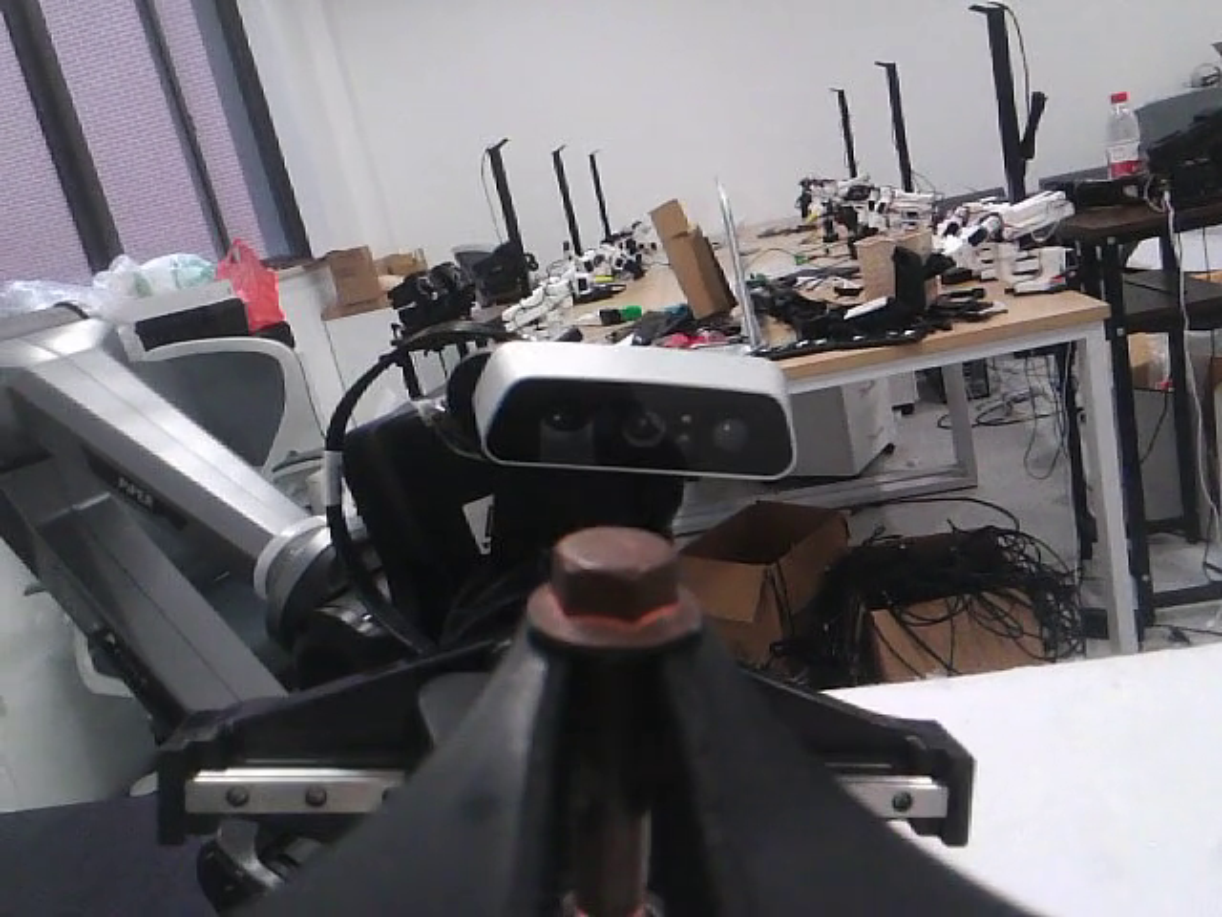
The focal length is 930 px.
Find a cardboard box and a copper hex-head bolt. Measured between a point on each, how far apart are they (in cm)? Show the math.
Cardboard box: at (354, 272), depth ≈ 465.9 cm
Copper hex-head bolt: at (613, 597), depth ≈ 10.6 cm
Offset across the image ≈ 148.2 cm
Depth offset = 465.9 - 10.6 = 455.3 cm
Distance = sqrt(offset across the image^2 + depth offset^2) = sqrt(148.2^2 + 455.3^2) = 478.8 cm
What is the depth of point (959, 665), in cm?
179.1
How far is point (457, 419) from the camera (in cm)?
24.0
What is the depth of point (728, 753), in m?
0.082
